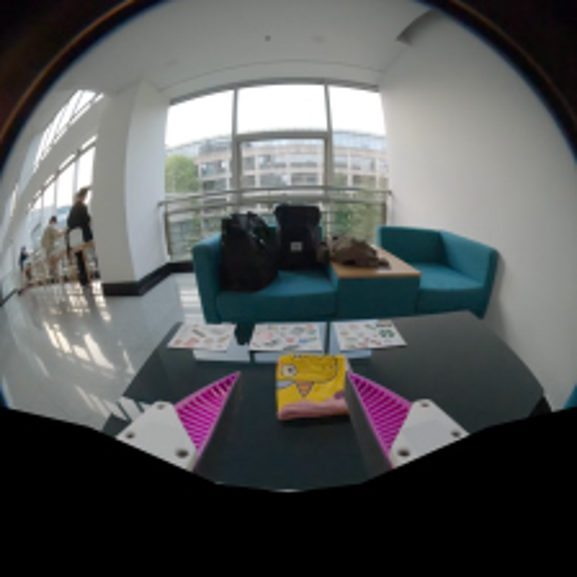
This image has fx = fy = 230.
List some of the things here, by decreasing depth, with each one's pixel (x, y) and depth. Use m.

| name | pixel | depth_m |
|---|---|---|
| black backpack | [297, 227] | 1.403 |
| teal sofa | [457, 271] | 1.327 |
| brown bag | [346, 248] | 1.110 |
| teal sofa | [294, 294] | 1.062 |
| wooden side table | [392, 289] | 1.043 |
| black backpack | [248, 243] | 1.022 |
| white sticker sheet | [264, 336] | 0.685 |
| white sticker sheet | [215, 338] | 0.677 |
| white sticker sheet | [369, 333] | 0.673 |
| yellow folded cloth | [305, 385] | 0.456 |

